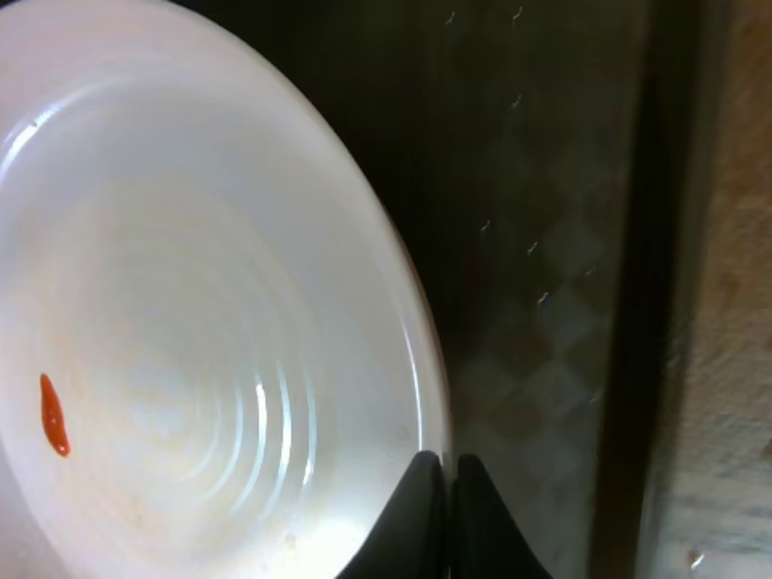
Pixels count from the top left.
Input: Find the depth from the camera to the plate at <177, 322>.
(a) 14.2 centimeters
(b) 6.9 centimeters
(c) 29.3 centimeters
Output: a
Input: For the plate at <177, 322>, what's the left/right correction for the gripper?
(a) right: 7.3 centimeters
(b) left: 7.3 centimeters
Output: b
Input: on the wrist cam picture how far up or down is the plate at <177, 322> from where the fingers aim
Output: Up: 0.3 centimeters
